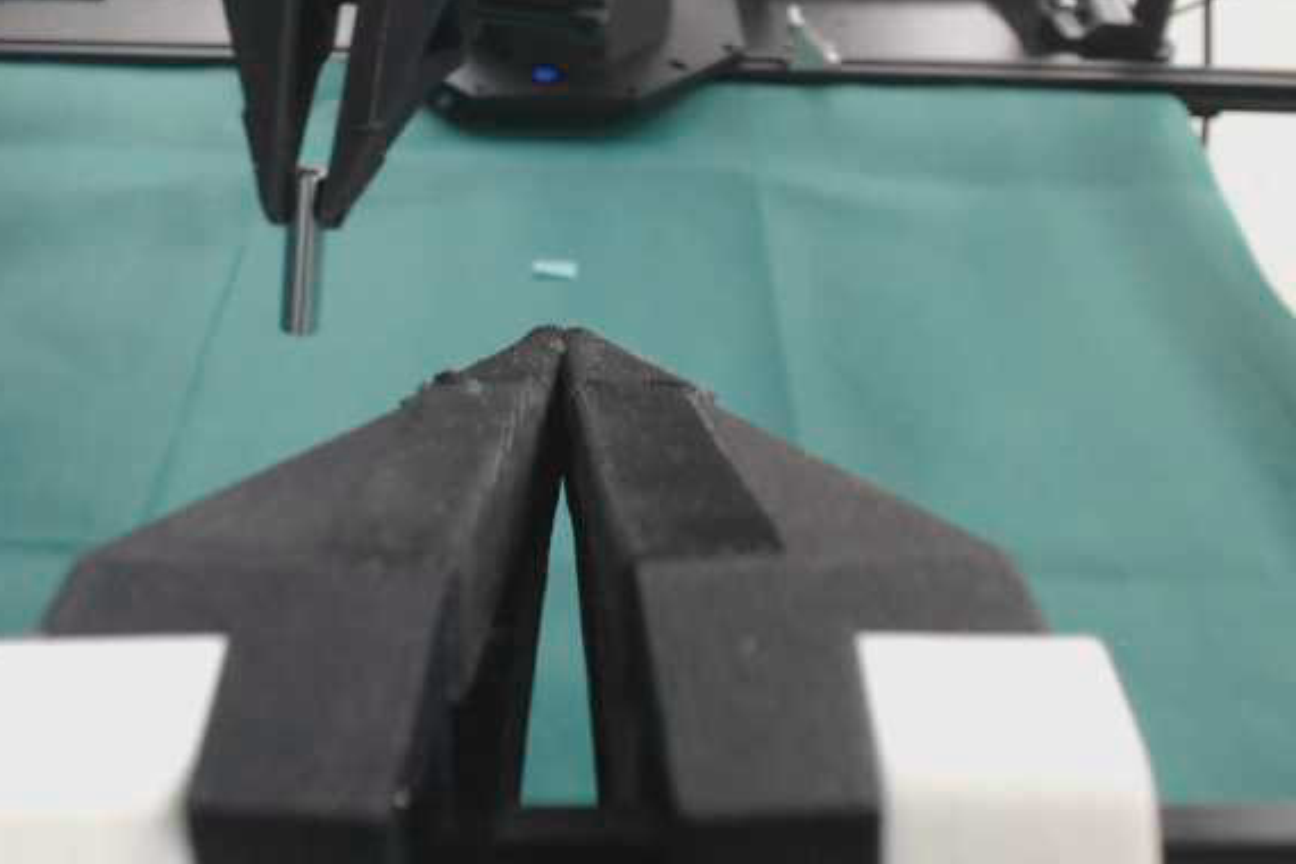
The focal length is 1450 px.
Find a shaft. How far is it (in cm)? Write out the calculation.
Position in the image: (301, 251)
Edge pixels: (299, 335), (308, 167)
Size in the image = √((308 − 299)² + (335 − 167)²) = 168 px
Real size ≈ 4.1 cm
Depth = focal length × real size / size in the image = 1450 × 4.1 / 168 = 35.4 cm
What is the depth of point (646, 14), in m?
0.752
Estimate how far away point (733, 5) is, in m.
0.810
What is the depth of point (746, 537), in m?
0.066
